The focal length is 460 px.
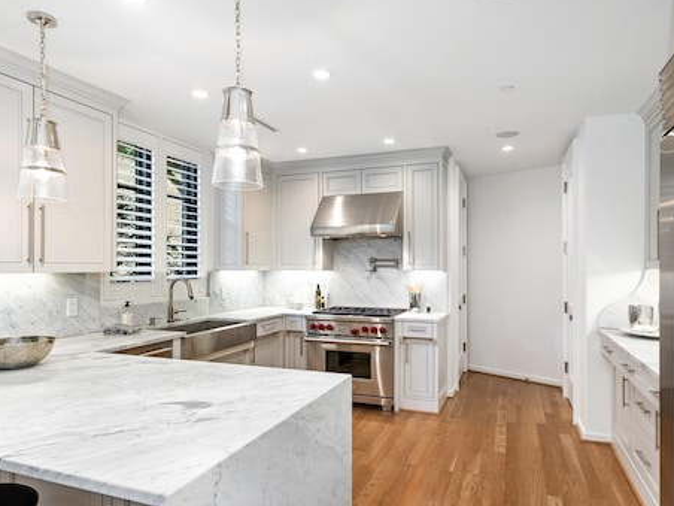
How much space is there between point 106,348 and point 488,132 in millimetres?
3557

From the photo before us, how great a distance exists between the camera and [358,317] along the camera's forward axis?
464 centimetres

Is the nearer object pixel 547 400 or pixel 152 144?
pixel 152 144

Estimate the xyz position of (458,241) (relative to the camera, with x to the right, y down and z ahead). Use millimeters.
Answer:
(1436, -143, 5627)

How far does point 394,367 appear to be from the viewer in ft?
15.0

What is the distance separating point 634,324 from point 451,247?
1.98m

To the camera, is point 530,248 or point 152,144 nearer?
point 152,144

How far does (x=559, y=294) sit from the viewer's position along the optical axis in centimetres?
579

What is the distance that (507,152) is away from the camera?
200 inches

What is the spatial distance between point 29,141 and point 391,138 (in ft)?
10.3

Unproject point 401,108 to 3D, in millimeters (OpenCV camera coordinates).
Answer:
(484, -1103, 3562)

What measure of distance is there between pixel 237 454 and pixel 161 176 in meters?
3.37

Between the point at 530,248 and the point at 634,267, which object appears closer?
the point at 634,267

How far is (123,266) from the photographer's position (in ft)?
11.6

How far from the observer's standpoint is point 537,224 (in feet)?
19.6

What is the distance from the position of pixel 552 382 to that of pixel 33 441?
581 centimetres

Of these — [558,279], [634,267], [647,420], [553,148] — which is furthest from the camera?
[558,279]

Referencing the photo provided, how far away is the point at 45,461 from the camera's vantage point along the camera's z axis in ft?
3.44

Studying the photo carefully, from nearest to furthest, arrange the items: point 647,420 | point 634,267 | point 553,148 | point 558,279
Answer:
point 647,420
point 634,267
point 553,148
point 558,279

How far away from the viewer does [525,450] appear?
3674 mm

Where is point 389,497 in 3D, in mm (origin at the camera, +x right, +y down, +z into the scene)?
(321, 1519, 2886)

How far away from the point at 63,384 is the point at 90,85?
2.05 m

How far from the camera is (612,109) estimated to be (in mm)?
3636
